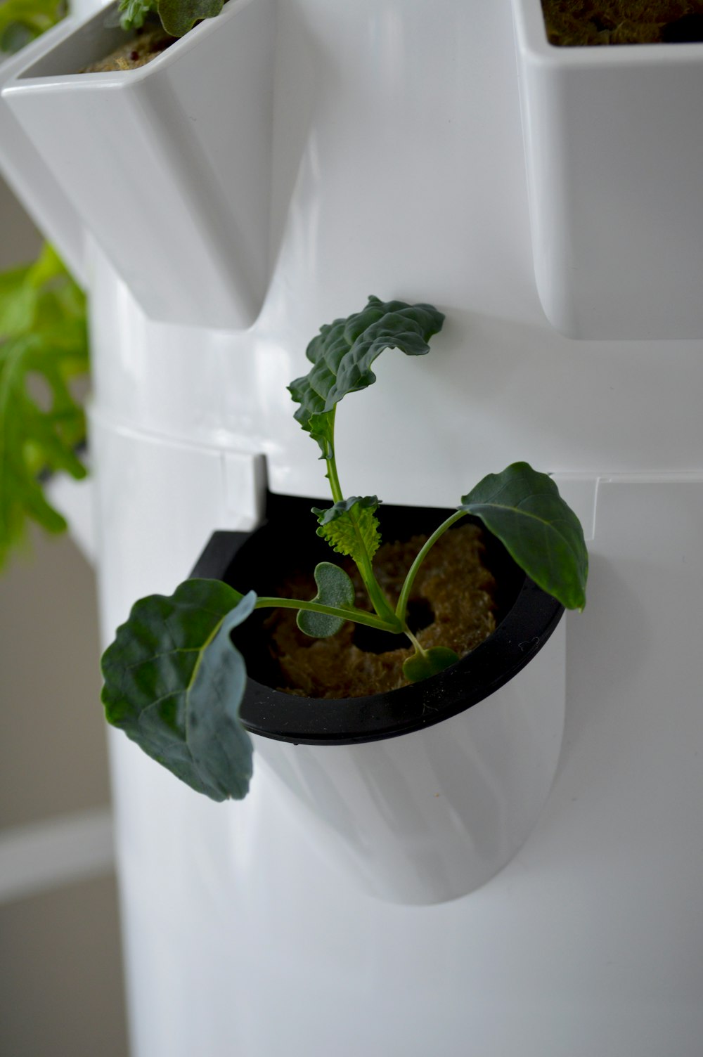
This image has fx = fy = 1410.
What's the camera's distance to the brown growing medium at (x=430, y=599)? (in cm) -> About 25.9 cm.
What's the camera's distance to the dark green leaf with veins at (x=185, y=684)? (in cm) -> About 21.3 cm.
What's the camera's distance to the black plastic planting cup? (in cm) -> About 22.3 cm.
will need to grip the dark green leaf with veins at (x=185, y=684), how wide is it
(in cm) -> About 3.0 cm.
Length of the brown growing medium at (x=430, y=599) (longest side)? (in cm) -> About 4.2 cm.
